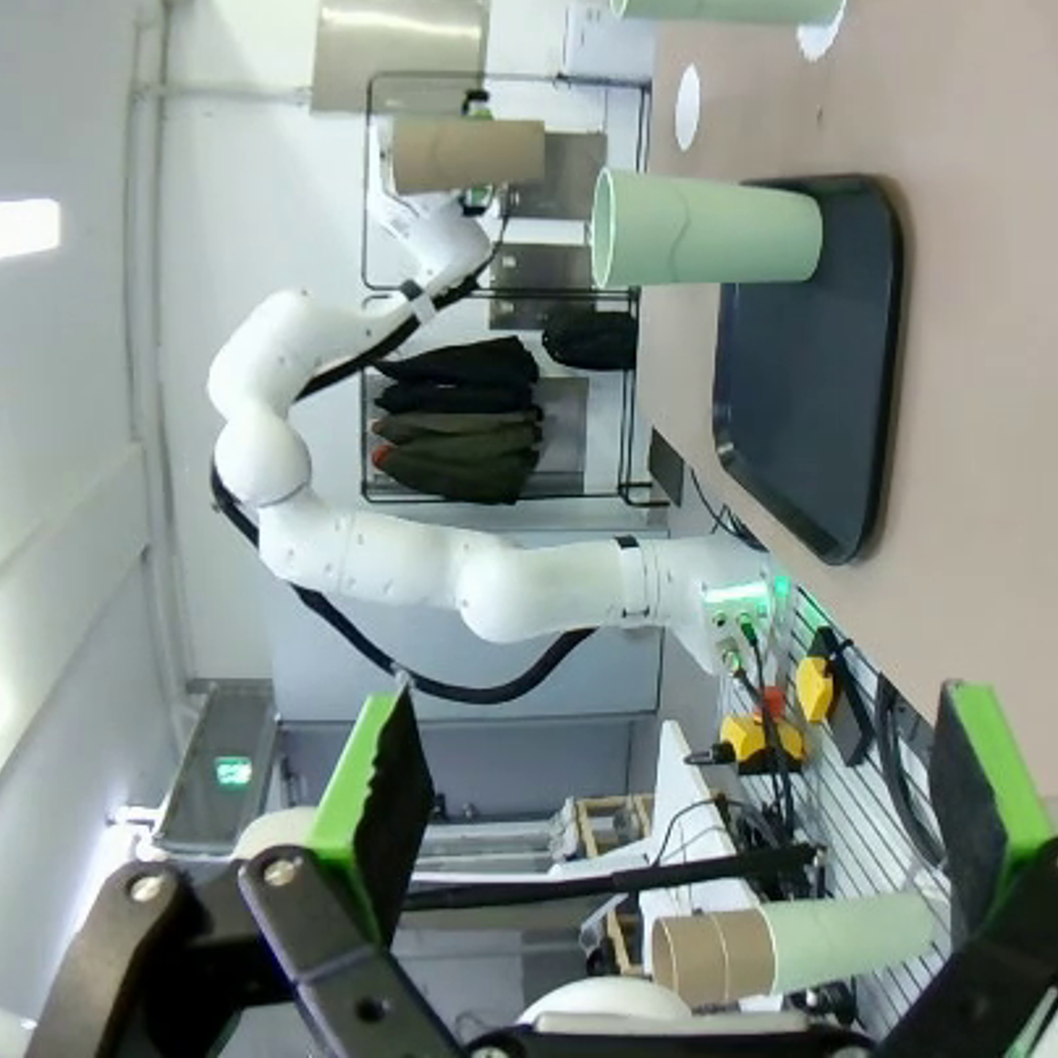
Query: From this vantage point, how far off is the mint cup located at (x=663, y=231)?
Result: The distance from the camera to the mint cup located at (x=663, y=231) is 63.4 cm.
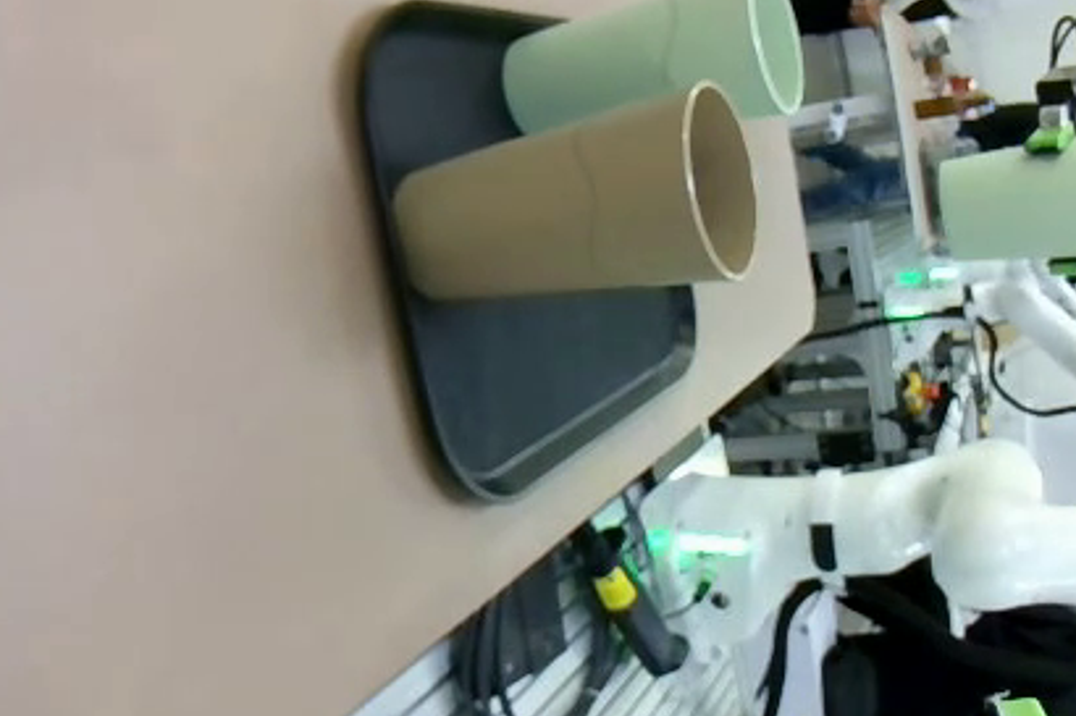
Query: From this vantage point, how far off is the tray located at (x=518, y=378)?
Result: The distance from the camera to the tray located at (x=518, y=378) is 52.8 cm.
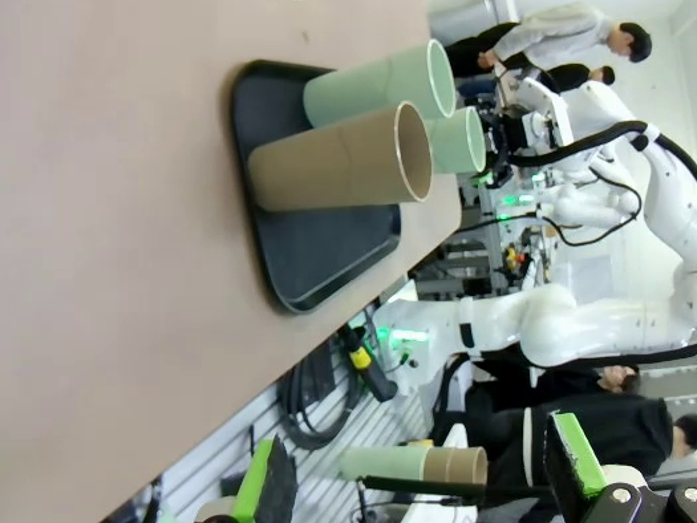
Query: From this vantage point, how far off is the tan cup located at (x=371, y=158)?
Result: The distance from the camera to the tan cup located at (x=371, y=158) is 37.4 cm.
